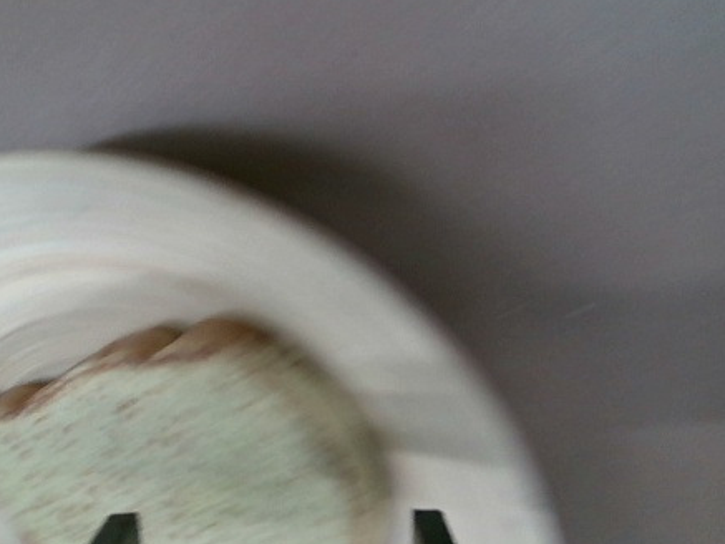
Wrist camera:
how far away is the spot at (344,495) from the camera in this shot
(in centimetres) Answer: It's roughly 20.2 centimetres from the lens.
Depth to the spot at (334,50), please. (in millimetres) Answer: The camera is 198 millimetres from the spot at (334,50).
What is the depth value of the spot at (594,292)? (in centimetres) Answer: 20.7 centimetres from the camera.
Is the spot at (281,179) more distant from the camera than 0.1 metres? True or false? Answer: True.
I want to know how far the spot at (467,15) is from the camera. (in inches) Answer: Approximately 7.5 inches.
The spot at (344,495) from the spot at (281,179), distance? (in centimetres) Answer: Around 10.4 centimetres, point to point.
